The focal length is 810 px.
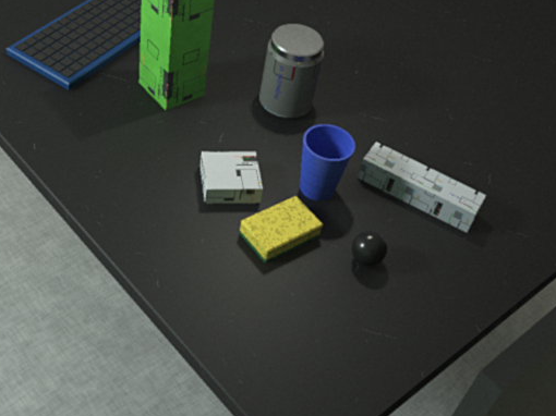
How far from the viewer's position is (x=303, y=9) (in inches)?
59.51

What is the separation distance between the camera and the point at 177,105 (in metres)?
1.277

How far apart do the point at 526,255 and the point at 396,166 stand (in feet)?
0.745

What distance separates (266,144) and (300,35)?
0.569ft

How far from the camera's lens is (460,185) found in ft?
3.912

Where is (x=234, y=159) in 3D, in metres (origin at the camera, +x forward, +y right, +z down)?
(1.175, -0.062, -0.070)

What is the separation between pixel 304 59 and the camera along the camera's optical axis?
121.2 cm

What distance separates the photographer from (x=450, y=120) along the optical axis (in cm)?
135.7

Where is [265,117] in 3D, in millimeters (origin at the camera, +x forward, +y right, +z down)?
(1293, -20, -145)

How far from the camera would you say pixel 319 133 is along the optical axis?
1.164m

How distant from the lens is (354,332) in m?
1.040

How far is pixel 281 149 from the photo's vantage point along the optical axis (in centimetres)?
124.8

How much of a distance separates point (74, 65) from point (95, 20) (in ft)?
0.417

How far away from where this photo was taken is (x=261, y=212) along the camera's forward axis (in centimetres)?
111.7

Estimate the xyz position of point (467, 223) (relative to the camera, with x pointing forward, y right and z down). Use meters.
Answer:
(1.176, 0.274, 0.023)
